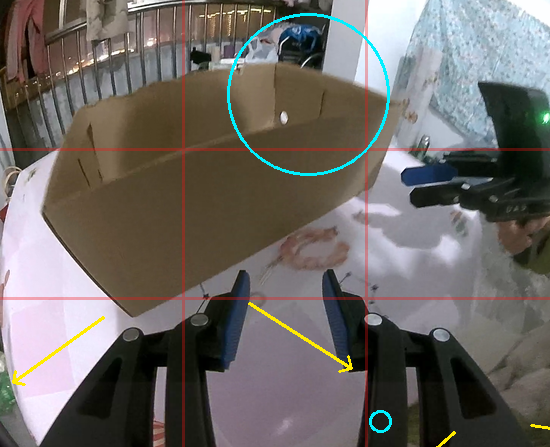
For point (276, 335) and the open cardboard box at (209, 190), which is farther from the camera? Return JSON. {"estimate": "point (276, 335)"}
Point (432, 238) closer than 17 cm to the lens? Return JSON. {"estimate": false}
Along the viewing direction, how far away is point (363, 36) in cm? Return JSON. {"estimate_cm": 92.2}
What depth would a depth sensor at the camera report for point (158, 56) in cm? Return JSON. {"estimate_cm": 151.0}
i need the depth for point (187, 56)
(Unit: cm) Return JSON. {"estimate_cm": 166.5}
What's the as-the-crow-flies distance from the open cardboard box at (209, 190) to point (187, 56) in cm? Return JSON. {"estimate_cm": 233.3}
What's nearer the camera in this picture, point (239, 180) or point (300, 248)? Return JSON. {"estimate": "point (239, 180)"}
